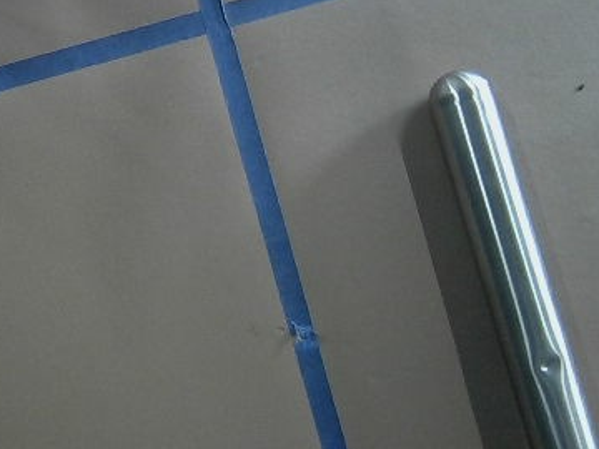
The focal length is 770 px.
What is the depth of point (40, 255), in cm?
31.5
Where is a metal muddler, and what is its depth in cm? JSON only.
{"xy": [521, 308], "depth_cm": 29.9}
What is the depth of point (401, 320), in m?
0.317
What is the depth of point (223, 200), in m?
0.315
